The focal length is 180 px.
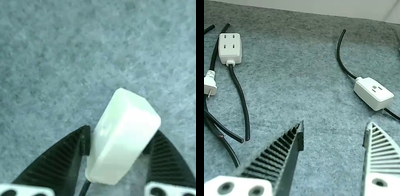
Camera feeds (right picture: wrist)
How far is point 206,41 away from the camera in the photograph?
309mm

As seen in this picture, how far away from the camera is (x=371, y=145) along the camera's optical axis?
0.334ft

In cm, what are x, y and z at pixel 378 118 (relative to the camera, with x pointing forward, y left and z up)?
(23.9, -10.1, -2.7)

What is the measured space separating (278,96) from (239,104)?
0.048m

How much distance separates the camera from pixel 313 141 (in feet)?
0.687

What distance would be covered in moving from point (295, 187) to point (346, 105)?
12.3cm

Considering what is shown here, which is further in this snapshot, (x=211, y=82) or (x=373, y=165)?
(x=211, y=82)

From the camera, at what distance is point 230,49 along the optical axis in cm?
27.1

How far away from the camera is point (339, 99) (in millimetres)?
253

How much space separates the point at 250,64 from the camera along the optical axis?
282 mm

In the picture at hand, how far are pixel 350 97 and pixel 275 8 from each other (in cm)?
26.8

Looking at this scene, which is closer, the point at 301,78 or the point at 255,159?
the point at 255,159

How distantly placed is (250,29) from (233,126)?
0.661 ft

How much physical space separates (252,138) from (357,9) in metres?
0.350

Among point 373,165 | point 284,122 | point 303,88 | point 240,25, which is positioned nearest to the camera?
point 373,165

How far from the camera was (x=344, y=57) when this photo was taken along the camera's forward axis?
0.318 meters

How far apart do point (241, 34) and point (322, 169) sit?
0.265 m

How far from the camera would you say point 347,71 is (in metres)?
0.287

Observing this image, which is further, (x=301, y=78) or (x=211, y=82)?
(x=301, y=78)

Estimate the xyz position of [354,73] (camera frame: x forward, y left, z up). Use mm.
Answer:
(293, -84, 39)

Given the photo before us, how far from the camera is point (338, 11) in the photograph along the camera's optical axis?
0.402 meters

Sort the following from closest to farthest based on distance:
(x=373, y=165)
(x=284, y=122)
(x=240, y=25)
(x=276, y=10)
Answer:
1. (x=373, y=165)
2. (x=284, y=122)
3. (x=240, y=25)
4. (x=276, y=10)

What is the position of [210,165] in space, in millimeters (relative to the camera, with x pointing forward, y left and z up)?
(184, 88, -65)
